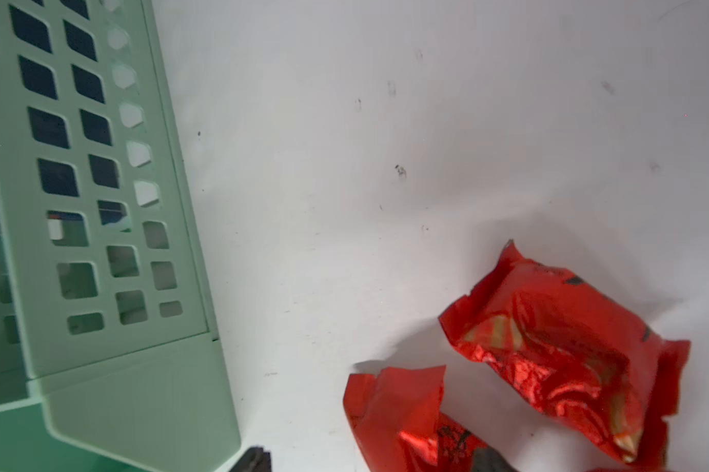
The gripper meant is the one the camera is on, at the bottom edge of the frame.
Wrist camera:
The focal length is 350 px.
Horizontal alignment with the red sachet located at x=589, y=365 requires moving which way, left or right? I'm going with right.
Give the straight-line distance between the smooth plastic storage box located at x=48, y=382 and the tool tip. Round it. Around 11 centimetres, I'd say.
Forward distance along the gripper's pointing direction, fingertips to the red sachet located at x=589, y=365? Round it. That'd be 3 centimetres.
